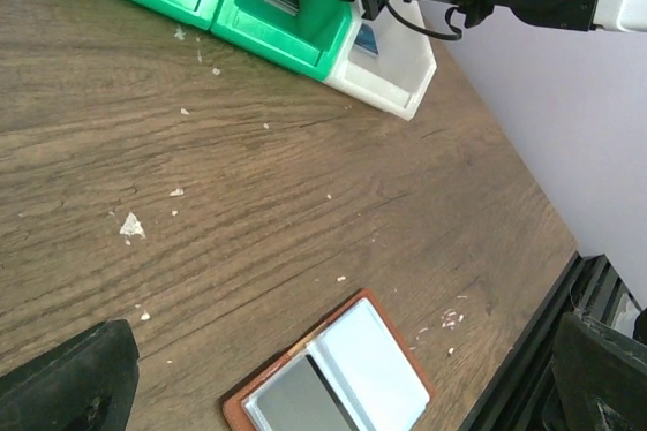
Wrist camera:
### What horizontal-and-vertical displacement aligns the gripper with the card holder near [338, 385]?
Just 4 mm left and 190 mm down.

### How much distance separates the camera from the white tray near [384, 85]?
I'd say 489 mm.

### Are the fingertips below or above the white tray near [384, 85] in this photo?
The fingertips appear below the white tray near [384, 85] in the photo.

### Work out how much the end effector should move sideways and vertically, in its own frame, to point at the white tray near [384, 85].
Move the gripper 44 mm right and 40 mm down.

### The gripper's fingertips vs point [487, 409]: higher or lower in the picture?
In the picture, the gripper's fingertips appear higher than point [487, 409].

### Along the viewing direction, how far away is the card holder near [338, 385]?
About 314 mm.

